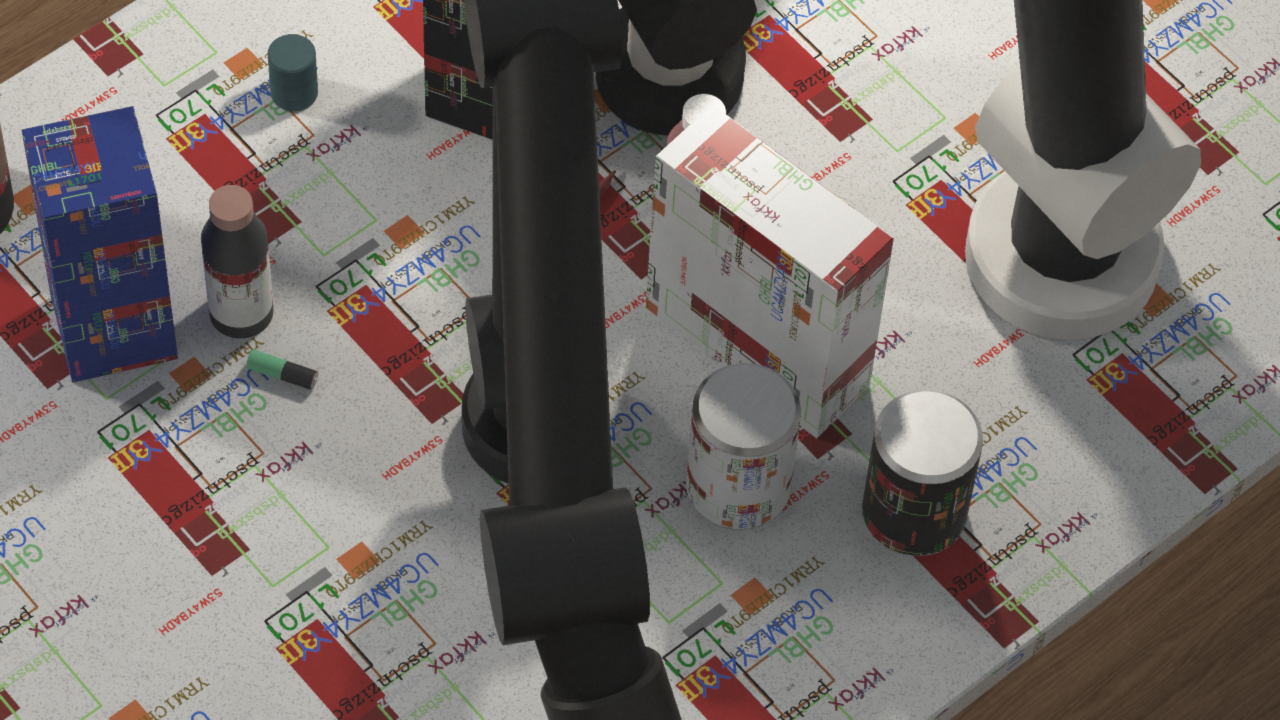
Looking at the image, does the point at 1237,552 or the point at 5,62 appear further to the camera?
the point at 5,62

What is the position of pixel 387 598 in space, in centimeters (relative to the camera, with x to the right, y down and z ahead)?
(-17.4, 16.5, 268.5)

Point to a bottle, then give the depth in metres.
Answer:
(236, 265), 2.710 metres

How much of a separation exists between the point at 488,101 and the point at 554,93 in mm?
561

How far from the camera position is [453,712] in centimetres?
264.1

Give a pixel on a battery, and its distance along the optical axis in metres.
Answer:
(282, 369), 2.763 metres

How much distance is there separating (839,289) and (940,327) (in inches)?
9.19

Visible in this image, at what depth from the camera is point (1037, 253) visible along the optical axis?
9.141ft

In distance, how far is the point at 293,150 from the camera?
287.9cm

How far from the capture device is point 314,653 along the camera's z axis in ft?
8.73

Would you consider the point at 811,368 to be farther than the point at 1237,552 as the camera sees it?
No

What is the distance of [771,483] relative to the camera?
8.773 feet

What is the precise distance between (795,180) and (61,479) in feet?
1.83

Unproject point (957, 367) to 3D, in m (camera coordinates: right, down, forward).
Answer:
(0.228, 0.005, 2.799)

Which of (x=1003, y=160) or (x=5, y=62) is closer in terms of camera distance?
(x=1003, y=160)

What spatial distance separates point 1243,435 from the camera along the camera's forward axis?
2.78 metres

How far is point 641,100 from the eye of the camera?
9.418 ft

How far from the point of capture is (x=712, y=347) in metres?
2.78

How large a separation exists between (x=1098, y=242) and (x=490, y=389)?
0.44 m
